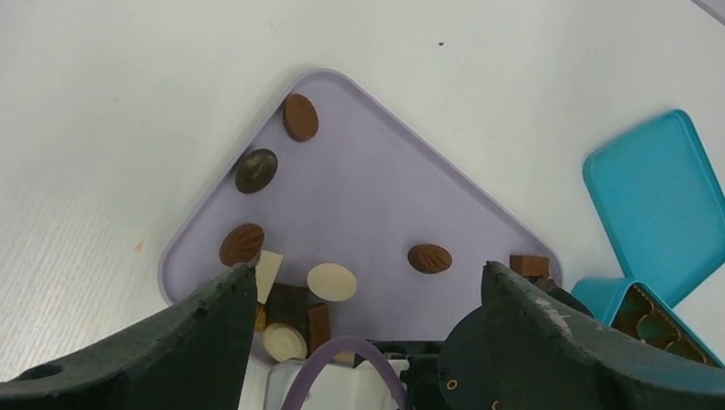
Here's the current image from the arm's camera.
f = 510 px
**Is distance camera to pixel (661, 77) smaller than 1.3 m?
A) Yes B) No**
A) Yes

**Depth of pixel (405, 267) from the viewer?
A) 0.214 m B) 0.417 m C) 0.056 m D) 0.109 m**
B) 0.417 m

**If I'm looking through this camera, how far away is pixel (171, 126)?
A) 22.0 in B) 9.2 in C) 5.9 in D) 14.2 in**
D) 14.2 in

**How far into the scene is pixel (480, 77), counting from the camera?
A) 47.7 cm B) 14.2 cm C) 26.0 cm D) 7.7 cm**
A) 47.7 cm

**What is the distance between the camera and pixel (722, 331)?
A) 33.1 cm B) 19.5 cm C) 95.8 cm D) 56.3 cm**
D) 56.3 cm

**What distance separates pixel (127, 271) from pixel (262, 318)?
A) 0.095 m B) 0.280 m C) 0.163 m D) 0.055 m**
A) 0.095 m

